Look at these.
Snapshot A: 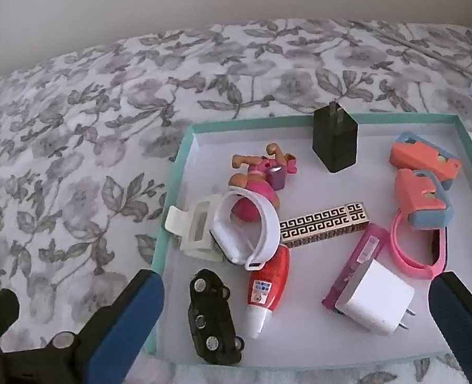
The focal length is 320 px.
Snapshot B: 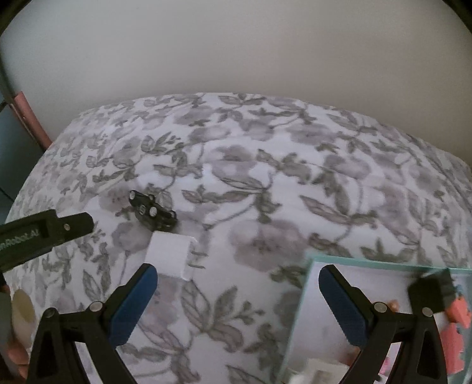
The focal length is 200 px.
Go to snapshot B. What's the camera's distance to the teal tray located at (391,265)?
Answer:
12.7 centimeters
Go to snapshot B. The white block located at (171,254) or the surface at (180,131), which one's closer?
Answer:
the white block located at (171,254)
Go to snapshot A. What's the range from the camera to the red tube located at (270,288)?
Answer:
22.8 centimeters
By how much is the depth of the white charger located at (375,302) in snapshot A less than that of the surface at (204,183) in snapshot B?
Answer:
4.4 centimeters
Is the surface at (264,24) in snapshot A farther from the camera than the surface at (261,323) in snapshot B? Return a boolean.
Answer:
true
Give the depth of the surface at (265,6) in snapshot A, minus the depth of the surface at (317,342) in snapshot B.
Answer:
39.4 centimeters
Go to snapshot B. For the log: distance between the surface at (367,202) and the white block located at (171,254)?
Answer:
22.0 centimeters
